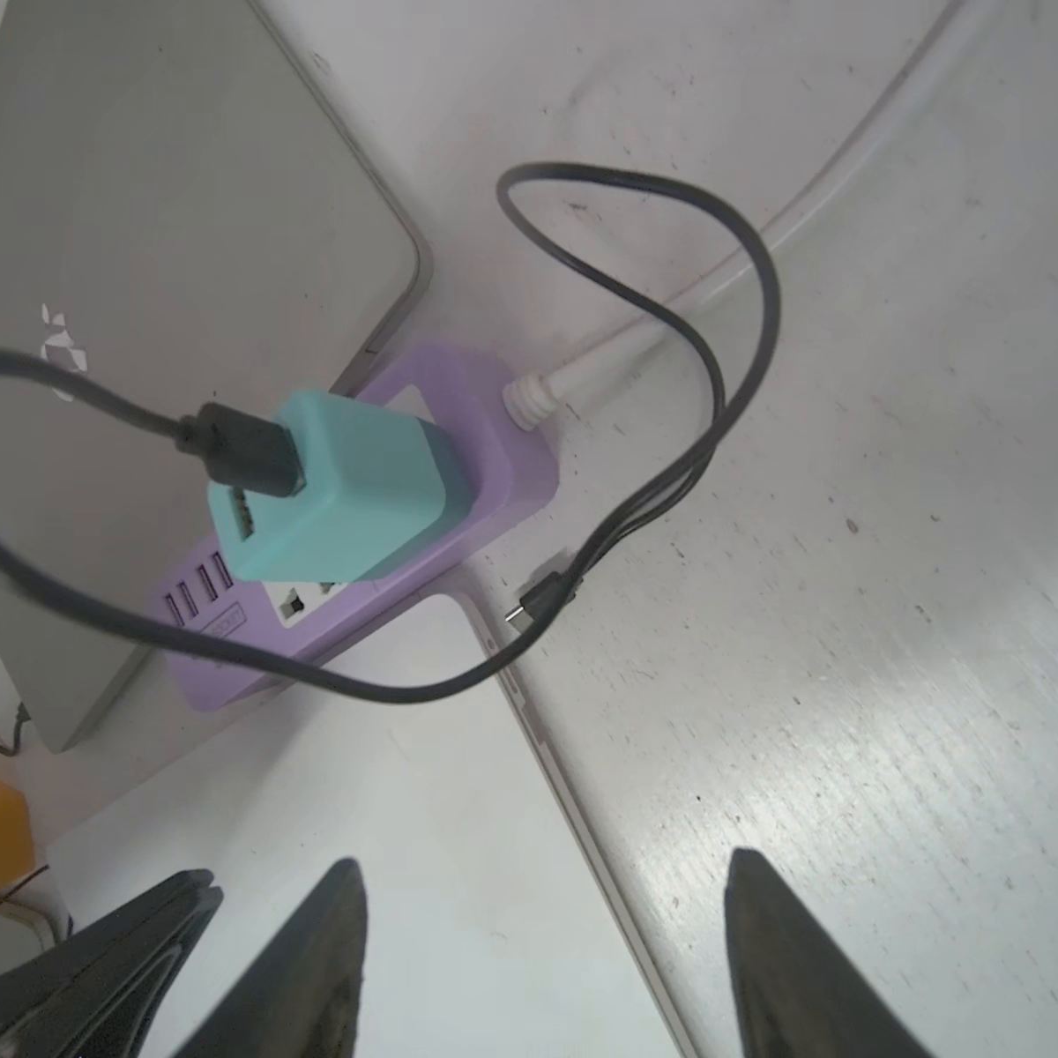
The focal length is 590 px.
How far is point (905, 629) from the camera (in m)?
0.139
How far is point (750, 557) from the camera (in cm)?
15.2
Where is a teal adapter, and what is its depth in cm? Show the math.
Location: (383, 497)
Edges: (337, 582), (343, 396)
Span in the image = sqrt((343 - 337)^2 + (582 - 396)^2) = 186 px
Real span: about 4.4 cm
Distance from the camera = focal length * real span / span in the image = 590 * 4.4 / 186 = 14.0 cm
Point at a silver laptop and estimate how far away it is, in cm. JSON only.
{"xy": [177, 240], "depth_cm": 21.5}
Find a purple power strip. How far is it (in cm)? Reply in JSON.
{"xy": [442, 383], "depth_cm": 15.8}
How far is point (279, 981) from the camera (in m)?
0.071
